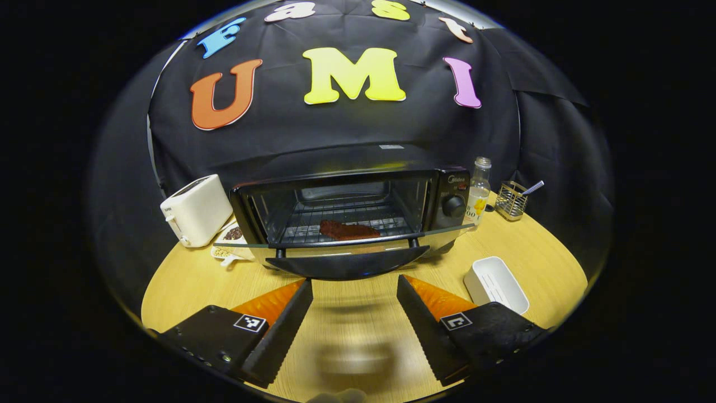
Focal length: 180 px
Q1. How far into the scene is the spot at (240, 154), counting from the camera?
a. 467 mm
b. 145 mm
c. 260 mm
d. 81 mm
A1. a.

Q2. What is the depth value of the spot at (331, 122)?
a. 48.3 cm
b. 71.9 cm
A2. a.

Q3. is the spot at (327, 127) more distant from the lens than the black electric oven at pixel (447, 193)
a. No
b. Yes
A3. b.

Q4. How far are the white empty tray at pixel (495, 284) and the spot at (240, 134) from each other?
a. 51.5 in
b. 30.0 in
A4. b.

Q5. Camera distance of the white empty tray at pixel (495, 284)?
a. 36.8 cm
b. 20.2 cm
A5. b.

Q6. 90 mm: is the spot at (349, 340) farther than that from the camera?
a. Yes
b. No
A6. a.

